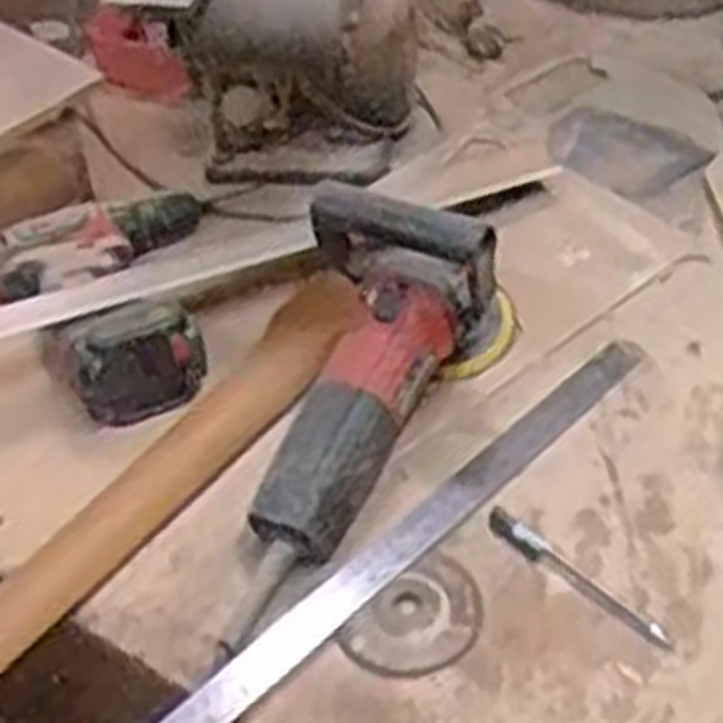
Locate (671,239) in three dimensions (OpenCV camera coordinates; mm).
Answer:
(243, -95, 1059)

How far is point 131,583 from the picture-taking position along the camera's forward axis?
873mm

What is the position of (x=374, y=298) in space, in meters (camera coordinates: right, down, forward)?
(0.009, -0.042, 0.901)

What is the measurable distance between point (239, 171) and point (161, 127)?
0.723 ft

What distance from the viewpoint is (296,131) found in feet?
3.696

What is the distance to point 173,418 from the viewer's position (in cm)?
96.1

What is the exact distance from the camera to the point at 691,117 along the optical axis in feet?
3.870

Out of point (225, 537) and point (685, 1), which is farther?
point (685, 1)

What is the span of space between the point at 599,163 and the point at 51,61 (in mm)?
458

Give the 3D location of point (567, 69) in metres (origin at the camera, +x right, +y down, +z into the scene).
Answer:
(0.190, -0.270, 1.242)

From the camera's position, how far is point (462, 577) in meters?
0.858

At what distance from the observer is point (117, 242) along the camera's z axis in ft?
3.509

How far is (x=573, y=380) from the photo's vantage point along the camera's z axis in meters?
0.967

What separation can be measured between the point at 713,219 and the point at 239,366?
0.395 m

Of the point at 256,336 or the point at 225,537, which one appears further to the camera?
the point at 256,336

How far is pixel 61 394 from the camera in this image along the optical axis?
3.304 feet

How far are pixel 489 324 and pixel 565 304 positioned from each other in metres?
0.079

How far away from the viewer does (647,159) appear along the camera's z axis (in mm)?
1145

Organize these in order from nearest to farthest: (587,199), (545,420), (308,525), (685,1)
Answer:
(308,525)
(545,420)
(587,199)
(685,1)

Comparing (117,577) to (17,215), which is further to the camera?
(17,215)

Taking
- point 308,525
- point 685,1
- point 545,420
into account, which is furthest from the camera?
point 685,1

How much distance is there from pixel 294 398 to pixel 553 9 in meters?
0.543

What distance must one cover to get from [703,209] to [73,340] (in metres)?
0.503
